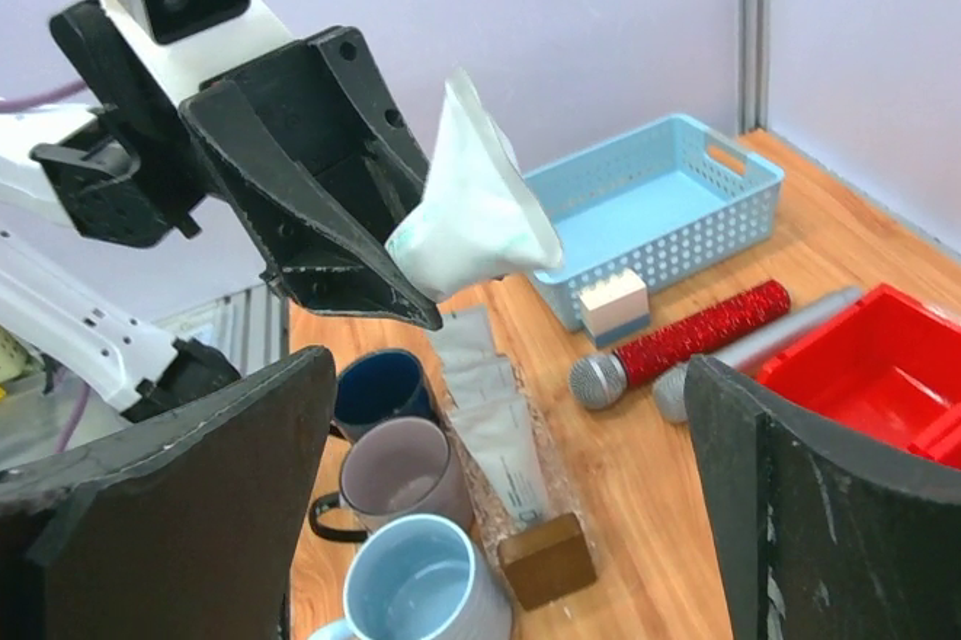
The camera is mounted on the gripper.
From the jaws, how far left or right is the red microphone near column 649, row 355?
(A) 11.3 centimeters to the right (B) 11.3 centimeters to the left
(A) 11.3 centimeters to the right
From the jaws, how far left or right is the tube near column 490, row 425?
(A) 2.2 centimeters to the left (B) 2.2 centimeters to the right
(A) 2.2 centimeters to the left
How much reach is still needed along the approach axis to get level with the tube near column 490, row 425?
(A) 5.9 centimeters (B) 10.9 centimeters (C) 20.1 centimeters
(B) 10.9 centimeters
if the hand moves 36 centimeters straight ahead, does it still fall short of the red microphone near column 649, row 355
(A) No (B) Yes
(A) No
